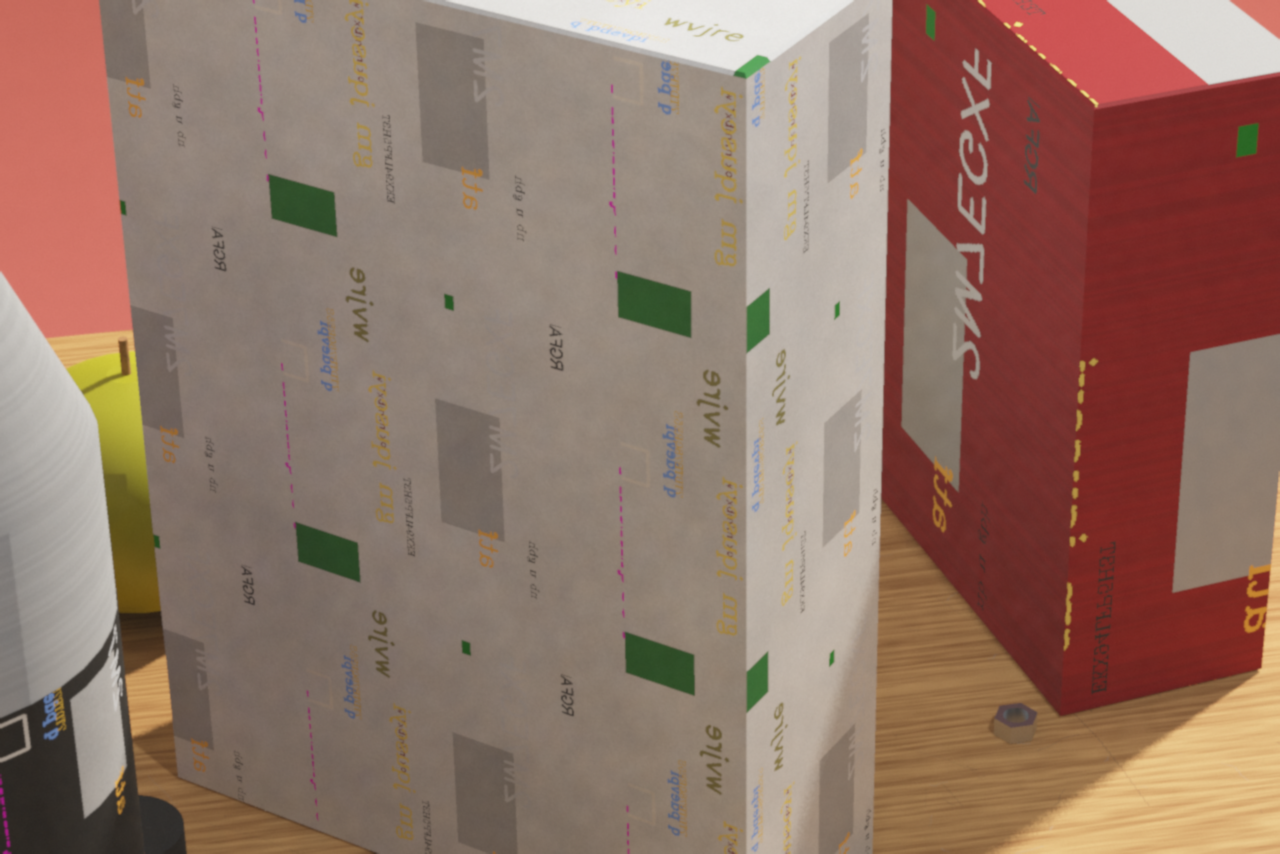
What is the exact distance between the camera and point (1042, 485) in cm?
84.8

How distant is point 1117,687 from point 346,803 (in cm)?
19.5

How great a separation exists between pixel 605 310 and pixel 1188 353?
17.9 cm

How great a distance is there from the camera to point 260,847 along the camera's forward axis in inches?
32.52

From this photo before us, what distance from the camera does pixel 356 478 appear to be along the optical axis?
2.522 feet

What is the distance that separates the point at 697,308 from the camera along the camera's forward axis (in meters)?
0.69

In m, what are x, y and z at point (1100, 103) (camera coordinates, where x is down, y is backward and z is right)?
(-0.072, -0.782, 0.103)

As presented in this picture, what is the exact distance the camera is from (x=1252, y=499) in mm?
853

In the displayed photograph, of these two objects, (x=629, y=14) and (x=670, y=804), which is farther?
(x=670, y=804)

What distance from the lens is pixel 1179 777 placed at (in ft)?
2.77

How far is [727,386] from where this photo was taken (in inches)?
27.54

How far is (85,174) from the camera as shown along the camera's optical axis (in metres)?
2.73

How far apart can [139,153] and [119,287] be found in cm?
183.3

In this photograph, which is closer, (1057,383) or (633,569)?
(633,569)

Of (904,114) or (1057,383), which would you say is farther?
(904,114)

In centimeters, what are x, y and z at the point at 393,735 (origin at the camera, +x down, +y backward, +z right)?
(7.1, -80.0, -5.6)

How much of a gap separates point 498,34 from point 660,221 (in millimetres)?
49
